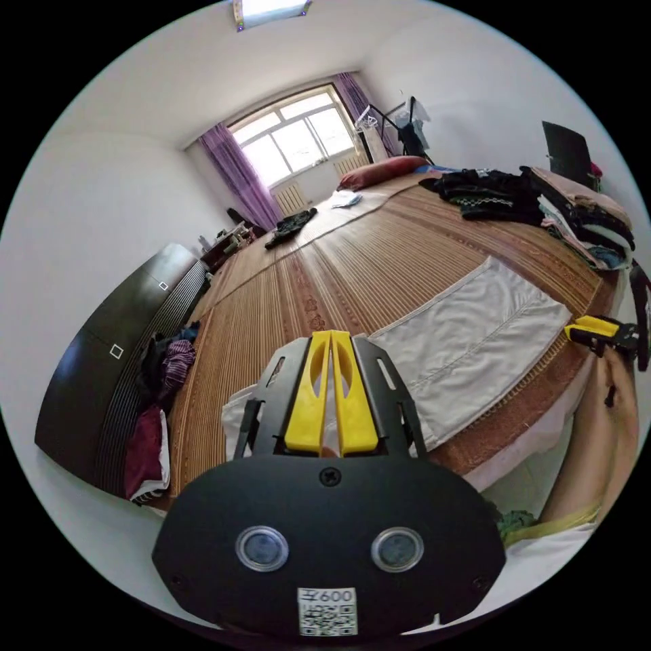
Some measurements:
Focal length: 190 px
[request] Find the distance between the surface at 269,223 and the surface at 399,175. No need to be exact.
[reply] 3.4 m
[request] Compare the depth of the surface at 269,223 and the surface at 399,175. Which is farther?
[reply] the surface at 269,223
[request] nearer the camera? the surface at 331,167 or the surface at 459,254
[reply] the surface at 459,254
[request] From where this photo was taken, how far away is the surface at 333,211? No need to be exact.
[reply] 1.3 m
[request] Quick one: the surface at 255,175 or the surface at 381,500, which is farther out from the camera?
[reply] the surface at 255,175
[request] Distance of the surface at 255,175 relative to the surface at 459,254? No need to be exact.
[reply] 4.5 m
[request] how far is the surface at 333,211 from the surface at 381,500 in real life
No need to be exact.
[reply] 1.6 m
